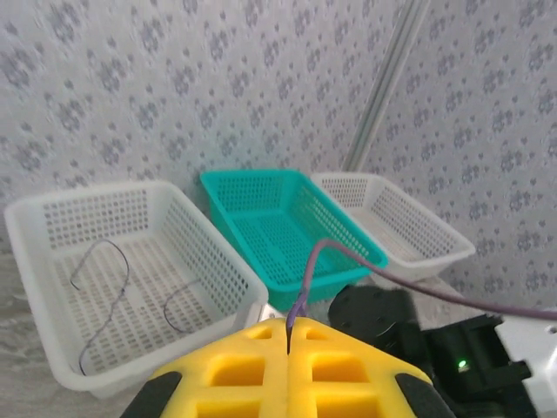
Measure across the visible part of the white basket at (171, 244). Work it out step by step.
Physical span ≈ 26.2 cm
Edges: (31, 308), (228, 243)
Span in pixels = √((228 − 31)² + (308 − 243)²) = 207 px
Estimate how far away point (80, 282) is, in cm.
53.3
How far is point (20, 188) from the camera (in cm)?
52.9
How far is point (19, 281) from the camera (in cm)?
51.5
